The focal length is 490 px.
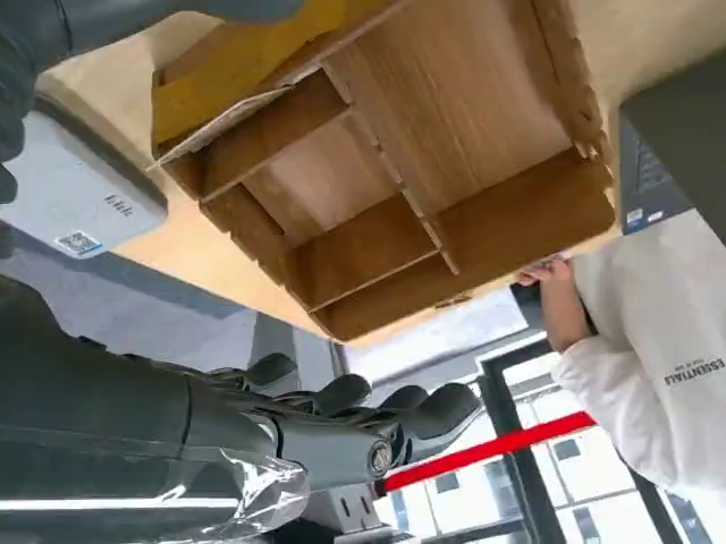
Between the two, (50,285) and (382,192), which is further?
(50,285)

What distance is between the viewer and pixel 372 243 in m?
0.325

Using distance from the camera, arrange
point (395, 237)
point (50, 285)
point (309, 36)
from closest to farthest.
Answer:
point (309, 36), point (395, 237), point (50, 285)

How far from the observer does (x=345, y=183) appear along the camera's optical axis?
323mm

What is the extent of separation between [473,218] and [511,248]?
0.035 metres

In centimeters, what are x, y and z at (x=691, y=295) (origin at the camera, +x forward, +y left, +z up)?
(70.3, -46.2, -3.3)

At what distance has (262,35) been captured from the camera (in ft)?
0.810

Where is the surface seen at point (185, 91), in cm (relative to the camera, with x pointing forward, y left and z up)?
(26.1, 9.6, 9.8)

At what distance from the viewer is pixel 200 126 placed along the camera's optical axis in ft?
0.814

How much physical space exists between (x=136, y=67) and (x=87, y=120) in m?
0.052

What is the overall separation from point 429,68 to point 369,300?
6.01 inches

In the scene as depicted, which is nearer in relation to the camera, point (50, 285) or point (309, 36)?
point (309, 36)

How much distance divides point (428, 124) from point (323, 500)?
45.40 inches

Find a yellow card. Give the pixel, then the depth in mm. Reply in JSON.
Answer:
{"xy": [238, 51], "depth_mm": 255}

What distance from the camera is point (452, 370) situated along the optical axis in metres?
3.435

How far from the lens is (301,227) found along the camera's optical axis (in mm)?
345

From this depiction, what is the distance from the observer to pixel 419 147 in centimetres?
30.4

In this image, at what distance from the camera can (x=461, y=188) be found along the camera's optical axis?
32.8 cm
